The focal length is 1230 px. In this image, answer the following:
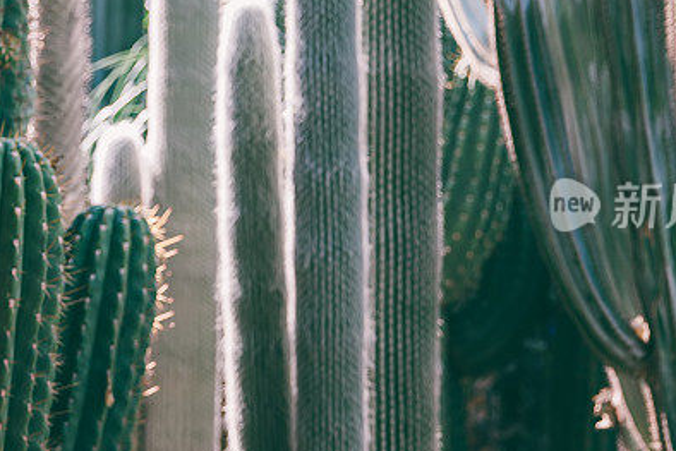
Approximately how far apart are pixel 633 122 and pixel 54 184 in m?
1.59

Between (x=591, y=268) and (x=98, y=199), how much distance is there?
1.22 m

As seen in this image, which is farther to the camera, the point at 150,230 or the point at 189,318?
the point at 189,318

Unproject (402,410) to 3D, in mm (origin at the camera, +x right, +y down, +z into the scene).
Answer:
(147, 429, 2885)

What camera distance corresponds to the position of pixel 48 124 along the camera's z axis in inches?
109

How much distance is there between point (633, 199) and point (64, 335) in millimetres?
1443

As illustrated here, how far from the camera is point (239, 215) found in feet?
9.36

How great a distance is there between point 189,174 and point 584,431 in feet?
5.26

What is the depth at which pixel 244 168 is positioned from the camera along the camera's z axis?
2.85 m

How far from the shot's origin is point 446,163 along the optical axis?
4.05 metres

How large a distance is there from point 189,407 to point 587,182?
3.67 ft

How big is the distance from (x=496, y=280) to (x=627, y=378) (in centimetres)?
103

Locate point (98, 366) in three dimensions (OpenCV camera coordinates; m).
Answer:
(-0.43, 0.25, 2.21)

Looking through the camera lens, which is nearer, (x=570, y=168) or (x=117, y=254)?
(x=117, y=254)

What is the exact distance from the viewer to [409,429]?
289cm

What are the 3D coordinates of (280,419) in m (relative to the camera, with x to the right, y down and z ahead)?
(-0.13, 0.44, 2.83)

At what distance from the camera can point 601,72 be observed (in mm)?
3048

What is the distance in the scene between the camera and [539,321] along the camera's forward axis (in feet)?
13.9

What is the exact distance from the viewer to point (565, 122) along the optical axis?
9.73 feet

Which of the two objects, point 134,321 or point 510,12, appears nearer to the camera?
point 134,321

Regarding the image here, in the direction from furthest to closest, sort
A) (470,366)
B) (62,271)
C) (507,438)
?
(507,438)
(470,366)
(62,271)

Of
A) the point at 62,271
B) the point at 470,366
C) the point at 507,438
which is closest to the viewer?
the point at 62,271

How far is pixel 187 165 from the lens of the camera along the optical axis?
317cm
